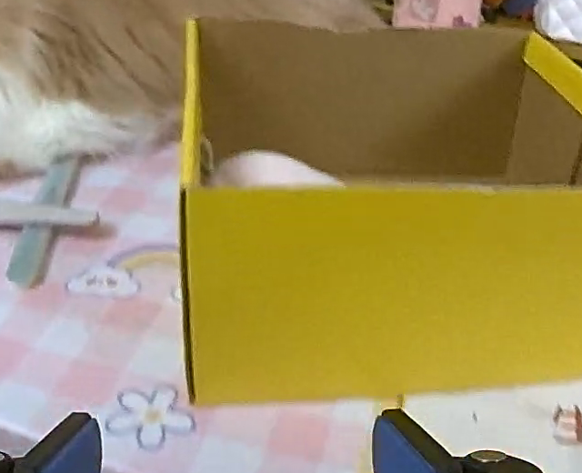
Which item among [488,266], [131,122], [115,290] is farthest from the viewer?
[131,122]

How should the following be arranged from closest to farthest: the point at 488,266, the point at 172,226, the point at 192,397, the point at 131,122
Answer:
1. the point at 488,266
2. the point at 192,397
3. the point at 172,226
4. the point at 131,122

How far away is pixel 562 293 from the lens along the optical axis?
0.939 feet

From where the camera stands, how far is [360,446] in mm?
289

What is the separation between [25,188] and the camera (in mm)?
443

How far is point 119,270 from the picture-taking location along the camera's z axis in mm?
381

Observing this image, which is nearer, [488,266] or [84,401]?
[488,266]

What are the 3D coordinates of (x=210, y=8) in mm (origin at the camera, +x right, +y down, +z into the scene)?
(-65, -191, 544)

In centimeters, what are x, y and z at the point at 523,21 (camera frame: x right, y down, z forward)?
(27.6, -25.3, 74.0)

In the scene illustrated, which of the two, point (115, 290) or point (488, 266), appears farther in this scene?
point (115, 290)

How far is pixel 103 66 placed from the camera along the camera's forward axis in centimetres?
49.3

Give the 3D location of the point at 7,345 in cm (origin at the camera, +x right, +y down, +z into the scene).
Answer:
(-14.4, 5.5, 32.3)

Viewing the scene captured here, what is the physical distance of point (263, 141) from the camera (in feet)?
1.501

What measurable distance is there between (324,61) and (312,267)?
212 millimetres

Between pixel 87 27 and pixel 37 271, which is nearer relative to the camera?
pixel 37 271

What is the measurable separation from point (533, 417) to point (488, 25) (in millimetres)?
544

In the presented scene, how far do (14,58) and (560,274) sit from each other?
38.8 cm

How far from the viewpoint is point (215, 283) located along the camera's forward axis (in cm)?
26.1

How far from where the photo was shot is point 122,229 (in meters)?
0.414

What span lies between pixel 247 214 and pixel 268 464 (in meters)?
0.110

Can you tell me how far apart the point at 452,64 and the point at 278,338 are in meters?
0.253

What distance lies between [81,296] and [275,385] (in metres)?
0.129

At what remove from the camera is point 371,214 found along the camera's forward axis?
0.820ft
